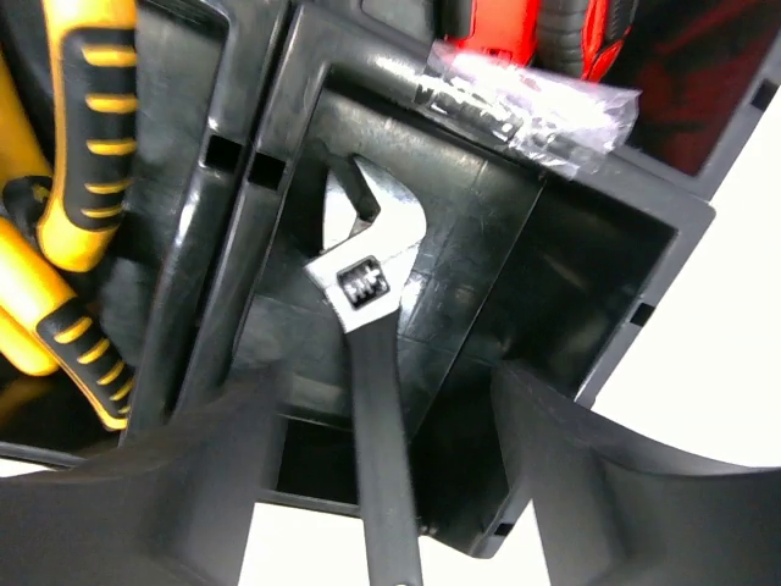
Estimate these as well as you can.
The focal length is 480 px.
Were this image turned on its side counterclockwise, would the red utility knife at (498, 25) be shown above or below the black-handled adjustable wrench at (366, 293)? Answer: above
If I drag the black-handled adjustable wrench at (366, 293) straight toward the red utility knife at (498, 25), which way does it move in the image, right or left? Answer: right
Moving your eyes downward from the top of the picture, which do you hit first: the black-handled adjustable wrench at (366, 293) or the red utility knife at (498, 25)? Answer: the red utility knife
